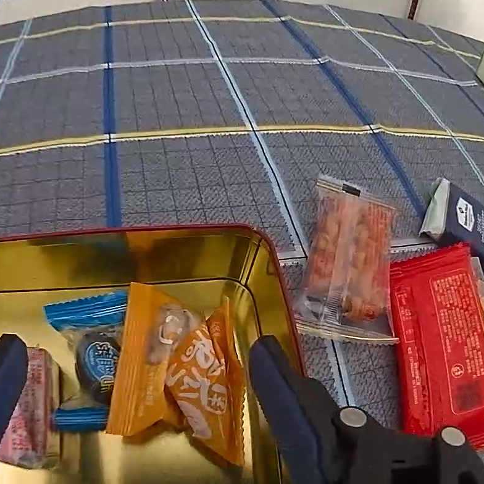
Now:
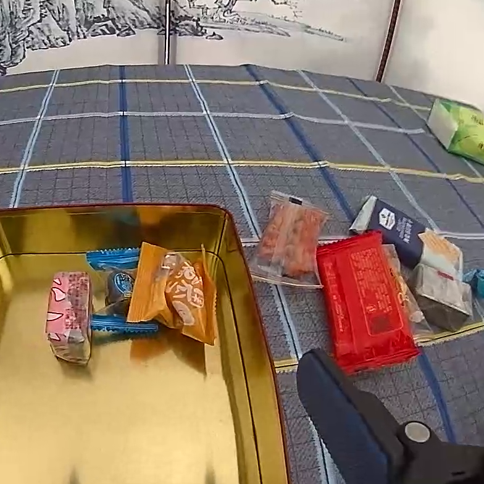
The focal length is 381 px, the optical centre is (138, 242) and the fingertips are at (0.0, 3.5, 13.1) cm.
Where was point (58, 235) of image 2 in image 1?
[10, 269]
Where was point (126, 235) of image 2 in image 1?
[108, 266]
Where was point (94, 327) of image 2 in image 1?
[60, 427]
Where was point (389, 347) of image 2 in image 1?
[474, 429]
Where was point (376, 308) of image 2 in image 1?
[464, 370]
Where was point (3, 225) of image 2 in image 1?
out of view
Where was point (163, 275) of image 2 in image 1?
[162, 355]
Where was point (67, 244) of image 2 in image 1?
[23, 279]
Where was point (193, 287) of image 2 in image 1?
[211, 382]
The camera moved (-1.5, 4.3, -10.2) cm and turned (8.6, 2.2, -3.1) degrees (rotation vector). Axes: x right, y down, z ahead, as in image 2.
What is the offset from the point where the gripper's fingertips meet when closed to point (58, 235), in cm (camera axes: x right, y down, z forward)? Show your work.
Match in image 1: (10, 269)
Lens distortion: small
With the camera's turn undone = (10, 269) rotated by (-8.6, -2.2, 3.1) degrees = (-12, 321)
Parallax in y = 321 - 235 = 86 px
Pixels from centre = 321 - 242 = 79 px
Depth = (focal length * move down - pixels from centre * move ahead) / parallax = (381 * 4.3 - 79 * (-10.2)) / 86 = (1638.3 - (-805.8)) / 86 = 2444.1 / 86 = 28.4 cm
Right of the camera = (x - centre x) * depth / focal length = (58 - 138) * 28.4 / 381 = -6.0 cm
Down from the camera = (y - centre y) * depth / focal length = (235 - 242) * 28.4 / 381 = -0.5 cm
Offset = (right, down, depth) - fingertips = (-6.0, -0.5, 28.4) - (0.0, 3.5, 13.1) = (-6.0, -4.0, 15.3) cm
Would the fingertips close on that exact spot? no
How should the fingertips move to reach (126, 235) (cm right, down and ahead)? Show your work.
Match in image 1: (108, 266)
Lens distortion: small
With the camera's turn undone = (108, 266) rotated by (-8.6, -2.2, 3.1) degrees = (90, 322)
Parallax in y = 322 - 235 = 87 px
Pixels from centre = 322 - 242 = 80 px
Depth = (focal length * move down - pixels from centre * move ahead) / parallax = (381 * 4.3 - 80 * (-10.2)) / 87 = (1638.3 - (-816)) / 87 = 2454.3 / 87 = 28.2 cm
Right of the camera = (x - centre x) * depth / focal length = (126 - 138) * 28.2 / 381 = -0.9 cm
Down from the camera = (y - centre y) * depth / focal length = (235 - 242) * 28.2 / 381 = -0.5 cm
Offset = (right, down, depth) - fingertips = (-0.9, -0.5, 28.2) - (0.0, 3.5, 13.1) = (-0.9, -4.0, 15.1) cm
Would the fingertips close on that exact spot? no
